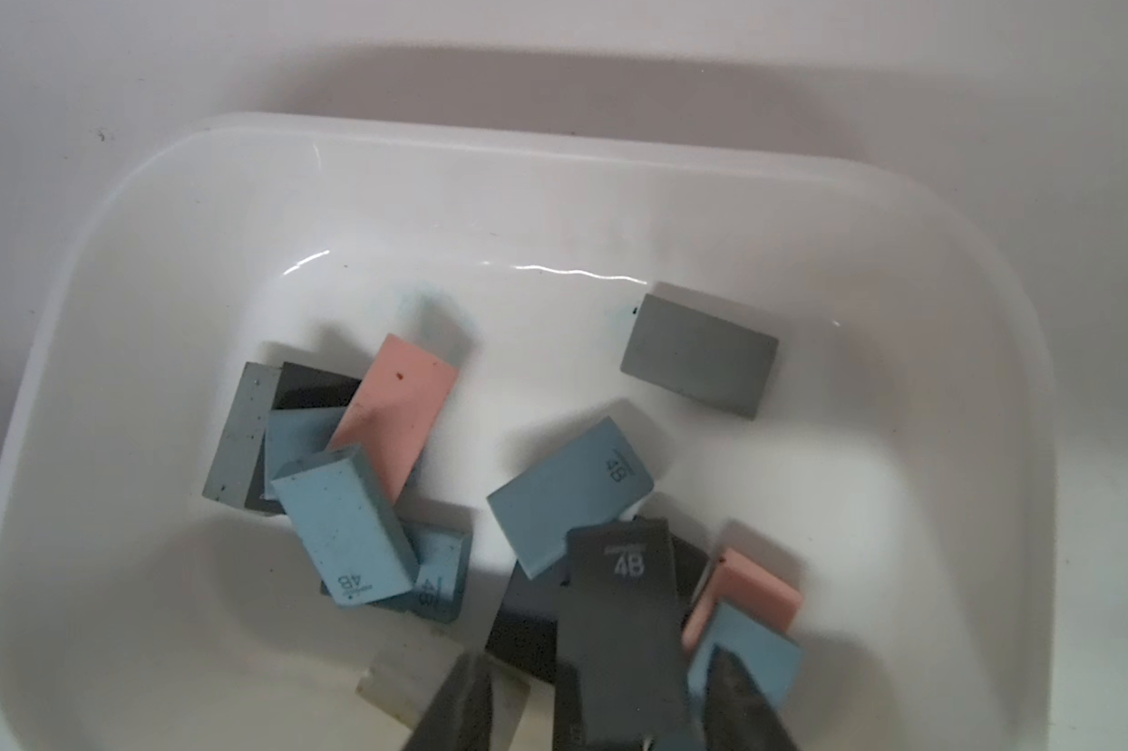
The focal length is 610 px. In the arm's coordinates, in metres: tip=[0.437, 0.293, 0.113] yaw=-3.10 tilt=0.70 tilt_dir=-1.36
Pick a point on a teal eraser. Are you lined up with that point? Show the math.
Teal eraser: at (440, 547)
Spot straight below the gripper: (632, 594)
Error right in the image ≈ -0.062 m
Error up in the image ≈ 0.010 m
Image right, in the arm's axes = (cos(yaw), sin(yaw)) = (cos(-3.10), sin(-3.10)) = (-0.999, -0.042)
Image up, in the arm's axes = (-sin(yaw), cos(yaw)) = (0.042, -0.999)
Move = error right · image right + error up · image up = -0.062 · (-0.999, -0.042) + 0.010 · (0.042, -0.999) = (0.062, -0.007) m
New position = tip + move = (0.437, 0.293) + (0.062, -0.007) = (0.499, 0.286) m
Length of the move = √(0.062² + (-0.007)²) = 0.062 m
Lined up (within 0.02 m)? 0.062 ≥ 0.02, so no
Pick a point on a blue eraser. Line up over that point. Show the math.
Blue eraser: at (591, 479)
Spot straight below the gripper: (632, 594)
Error right in the image ≈ -0.013 m
Error up in the image ≈ 0.030 m
Image right, in the arm's axes = (cos(yaw), sin(yaw)) = (cos(-3.10), sin(-3.10)) = (-0.999, -0.042)
Image up, in the arm's axes = (-sin(yaw), cos(yaw)) = (0.042, -0.999)
Move = error right · image right + error up · image up = -0.013 · (-0.999, -0.042) + 0.030 · (0.042, -0.999) = (0.014, -0.029) m
New position = tip + move = (0.437, 0.293) + (0.014, -0.029) = (0.451, 0.264) m
Length of the move = √(0.014² + (-0.029)²) = 0.032 m
Lined up before the move (within 0.02 m)? 0.032 ≥ 0.02, so no
